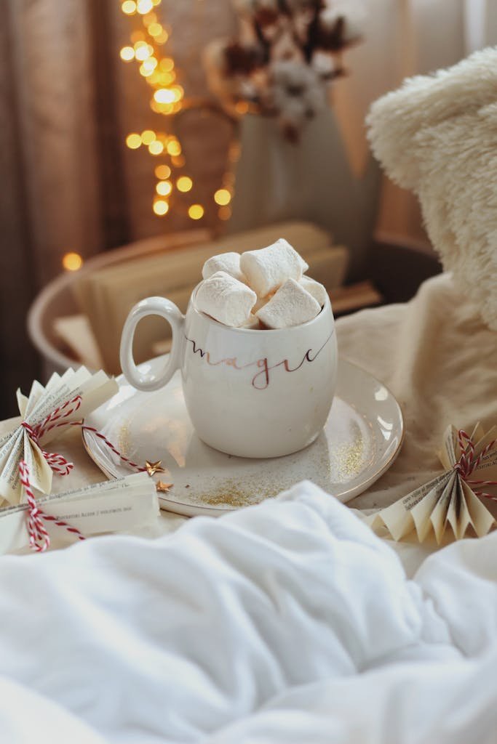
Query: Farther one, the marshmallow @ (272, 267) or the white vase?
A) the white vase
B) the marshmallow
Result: A
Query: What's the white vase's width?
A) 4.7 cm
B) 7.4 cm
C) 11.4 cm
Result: C
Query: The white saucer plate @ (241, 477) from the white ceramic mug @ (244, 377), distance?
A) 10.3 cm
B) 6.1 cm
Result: B
